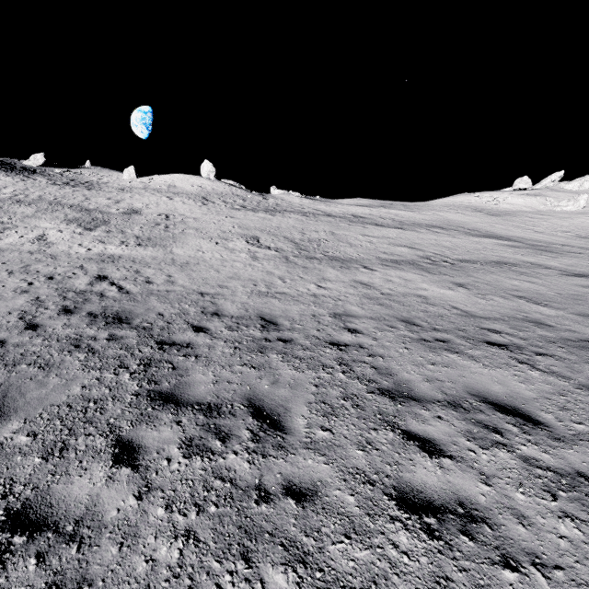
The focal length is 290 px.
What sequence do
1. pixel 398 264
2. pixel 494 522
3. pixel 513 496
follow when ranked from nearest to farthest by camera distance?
1. pixel 494 522
2. pixel 513 496
3. pixel 398 264

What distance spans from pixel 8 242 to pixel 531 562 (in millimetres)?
23738

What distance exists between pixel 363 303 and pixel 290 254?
800 cm

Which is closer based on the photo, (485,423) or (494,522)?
(494,522)

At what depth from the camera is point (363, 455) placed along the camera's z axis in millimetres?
3988

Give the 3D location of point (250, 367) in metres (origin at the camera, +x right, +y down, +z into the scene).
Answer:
(-0.90, 1.50, 6.05)

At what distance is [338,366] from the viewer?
6.23 metres

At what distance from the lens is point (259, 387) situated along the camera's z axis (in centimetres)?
538

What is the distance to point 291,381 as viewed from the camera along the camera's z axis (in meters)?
5.62

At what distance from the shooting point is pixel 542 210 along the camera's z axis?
4819 centimetres

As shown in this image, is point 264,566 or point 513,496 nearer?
point 264,566

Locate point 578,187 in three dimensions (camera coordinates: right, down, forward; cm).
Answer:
(6071, -2292, 6297)

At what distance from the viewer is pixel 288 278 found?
13148 millimetres

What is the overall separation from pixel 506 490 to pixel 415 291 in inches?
364

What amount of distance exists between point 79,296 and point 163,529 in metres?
9.36

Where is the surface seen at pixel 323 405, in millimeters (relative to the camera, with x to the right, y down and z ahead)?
(489, 1871, 4969)

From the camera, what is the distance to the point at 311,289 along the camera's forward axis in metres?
11.9

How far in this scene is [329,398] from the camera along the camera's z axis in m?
5.15

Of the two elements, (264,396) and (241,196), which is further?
(241,196)

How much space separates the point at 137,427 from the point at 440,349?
21.6 ft

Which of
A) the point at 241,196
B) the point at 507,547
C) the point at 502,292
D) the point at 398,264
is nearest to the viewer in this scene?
the point at 507,547

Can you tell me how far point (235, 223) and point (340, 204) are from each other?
2667 centimetres

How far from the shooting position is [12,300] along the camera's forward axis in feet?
30.2
